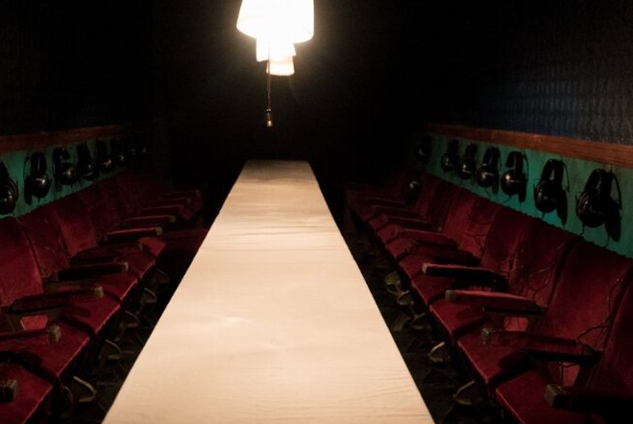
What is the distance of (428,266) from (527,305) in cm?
64

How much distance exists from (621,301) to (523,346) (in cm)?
42

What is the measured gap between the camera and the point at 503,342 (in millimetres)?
2261

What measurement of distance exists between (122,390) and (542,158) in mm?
3503

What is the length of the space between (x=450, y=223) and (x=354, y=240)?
256cm

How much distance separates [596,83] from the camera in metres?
3.35

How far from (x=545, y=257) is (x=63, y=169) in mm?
3620

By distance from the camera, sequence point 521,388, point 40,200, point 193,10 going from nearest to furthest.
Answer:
point 521,388, point 40,200, point 193,10

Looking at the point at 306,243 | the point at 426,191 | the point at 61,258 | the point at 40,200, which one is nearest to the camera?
the point at 306,243

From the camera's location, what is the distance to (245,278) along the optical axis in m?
2.33

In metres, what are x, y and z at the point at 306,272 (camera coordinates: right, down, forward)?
(-0.04, 0.25, 2.41)

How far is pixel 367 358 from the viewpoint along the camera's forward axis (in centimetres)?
158

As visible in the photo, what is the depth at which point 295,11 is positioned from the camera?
7.82ft

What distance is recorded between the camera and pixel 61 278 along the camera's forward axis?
3.35 metres

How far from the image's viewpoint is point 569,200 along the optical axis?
3658 mm

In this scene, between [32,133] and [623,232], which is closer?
[623,232]

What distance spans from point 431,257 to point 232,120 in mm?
4994

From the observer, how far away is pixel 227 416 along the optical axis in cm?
128

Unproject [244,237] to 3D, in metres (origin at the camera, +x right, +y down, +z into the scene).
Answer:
(-0.39, 0.14, 3.11)

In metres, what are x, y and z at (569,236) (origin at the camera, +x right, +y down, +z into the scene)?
(1.27, 0.12, 2.97)

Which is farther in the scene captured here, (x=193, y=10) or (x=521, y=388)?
(x=193, y=10)

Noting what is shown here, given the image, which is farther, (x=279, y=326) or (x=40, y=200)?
(x=40, y=200)

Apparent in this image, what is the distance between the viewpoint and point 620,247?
3.07 metres
